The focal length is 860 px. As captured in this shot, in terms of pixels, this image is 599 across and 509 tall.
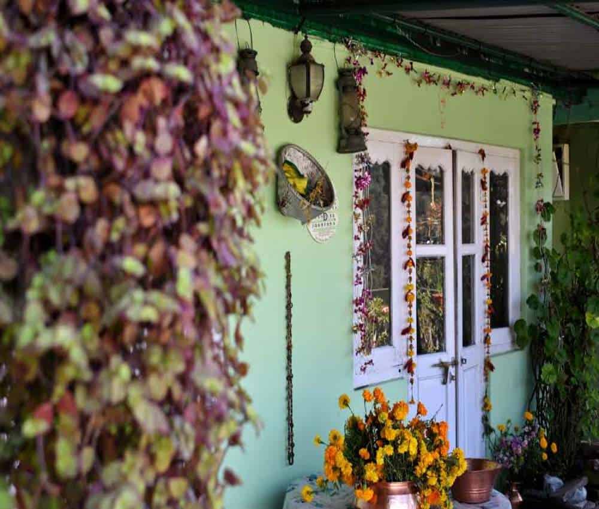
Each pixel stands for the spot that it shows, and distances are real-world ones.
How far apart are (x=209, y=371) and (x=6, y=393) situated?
0.37m

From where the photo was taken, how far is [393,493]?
319cm

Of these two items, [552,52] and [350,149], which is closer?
[350,149]

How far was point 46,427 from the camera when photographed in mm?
1254

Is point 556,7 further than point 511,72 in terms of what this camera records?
No

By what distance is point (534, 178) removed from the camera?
622cm

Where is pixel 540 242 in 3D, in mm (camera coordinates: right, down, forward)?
(1738, -89, 6211)

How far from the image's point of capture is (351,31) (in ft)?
14.3

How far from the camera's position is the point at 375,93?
15.0 ft

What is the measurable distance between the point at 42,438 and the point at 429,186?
404 cm

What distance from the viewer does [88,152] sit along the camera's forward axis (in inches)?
51.3

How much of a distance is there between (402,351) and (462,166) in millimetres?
1317

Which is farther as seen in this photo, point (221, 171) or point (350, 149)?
point (350, 149)

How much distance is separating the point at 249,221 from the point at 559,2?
2511 mm

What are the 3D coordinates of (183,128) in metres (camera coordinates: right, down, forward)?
(-0.19, -0.21, 1.43)

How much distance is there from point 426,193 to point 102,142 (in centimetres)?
392

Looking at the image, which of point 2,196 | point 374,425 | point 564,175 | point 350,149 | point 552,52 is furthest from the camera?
point 564,175

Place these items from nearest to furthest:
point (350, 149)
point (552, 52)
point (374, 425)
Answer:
point (374, 425), point (350, 149), point (552, 52)

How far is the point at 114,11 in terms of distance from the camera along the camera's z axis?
4.51ft

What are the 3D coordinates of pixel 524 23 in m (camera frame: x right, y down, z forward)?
(1.26, -1.30, 4.83)

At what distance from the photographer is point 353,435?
11.1 feet

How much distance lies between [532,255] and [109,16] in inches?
207

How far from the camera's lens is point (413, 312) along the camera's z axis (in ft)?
16.0
